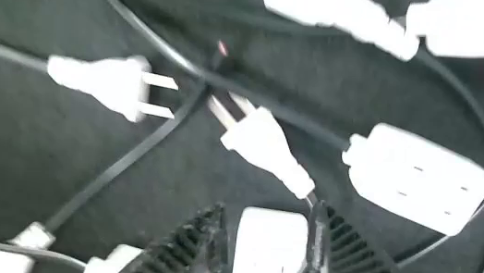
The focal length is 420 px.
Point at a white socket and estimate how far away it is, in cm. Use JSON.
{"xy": [265, 265], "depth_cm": 18.3}
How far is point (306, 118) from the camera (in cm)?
17.0
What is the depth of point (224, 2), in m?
0.162
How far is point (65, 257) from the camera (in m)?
0.209
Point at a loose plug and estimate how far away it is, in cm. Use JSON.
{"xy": [261, 141], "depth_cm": 16.4}
